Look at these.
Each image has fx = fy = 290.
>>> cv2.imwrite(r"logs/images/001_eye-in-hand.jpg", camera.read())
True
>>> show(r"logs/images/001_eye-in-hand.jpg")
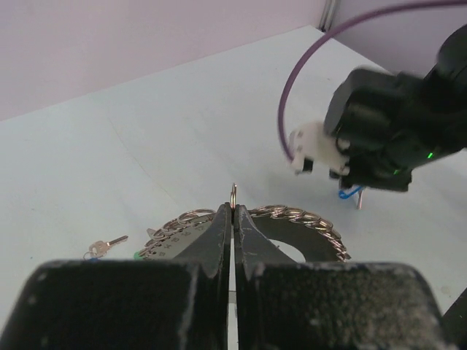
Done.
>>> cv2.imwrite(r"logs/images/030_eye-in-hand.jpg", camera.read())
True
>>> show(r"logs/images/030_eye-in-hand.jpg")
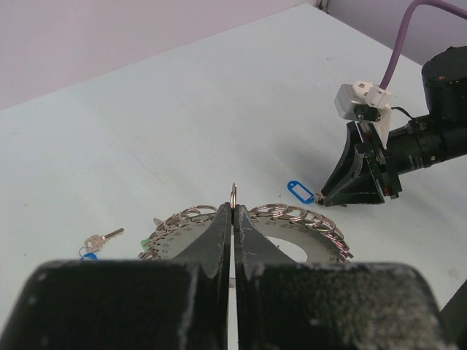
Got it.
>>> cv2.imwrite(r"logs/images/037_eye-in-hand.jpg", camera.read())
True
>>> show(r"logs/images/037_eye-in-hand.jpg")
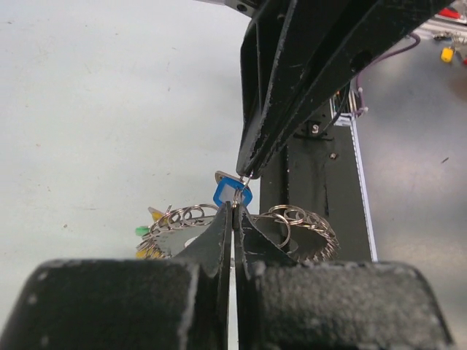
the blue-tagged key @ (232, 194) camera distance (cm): 17.4
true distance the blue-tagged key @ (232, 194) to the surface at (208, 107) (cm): 33.5
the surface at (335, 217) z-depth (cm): 41.8
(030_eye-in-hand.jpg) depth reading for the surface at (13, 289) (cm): 35.2
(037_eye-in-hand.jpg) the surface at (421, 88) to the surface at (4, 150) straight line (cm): 75.3
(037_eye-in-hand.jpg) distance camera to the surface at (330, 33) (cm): 11.4
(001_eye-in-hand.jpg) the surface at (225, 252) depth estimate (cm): 8.9
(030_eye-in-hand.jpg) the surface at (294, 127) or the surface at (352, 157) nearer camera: surface at (352, 157)
